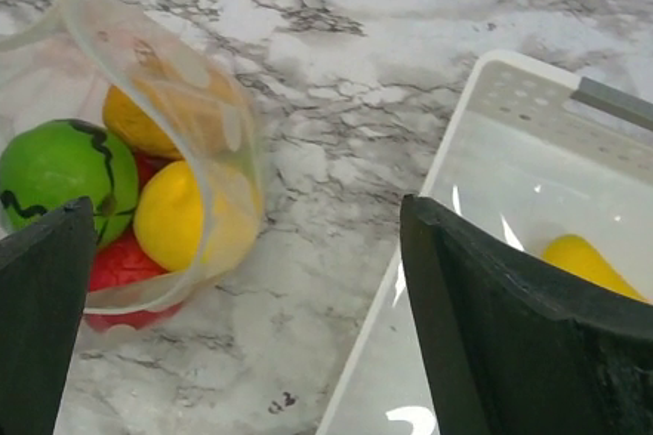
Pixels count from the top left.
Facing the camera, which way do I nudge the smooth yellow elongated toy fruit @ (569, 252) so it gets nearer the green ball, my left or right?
right

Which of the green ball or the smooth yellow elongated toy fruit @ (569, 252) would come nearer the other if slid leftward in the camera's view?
the smooth yellow elongated toy fruit

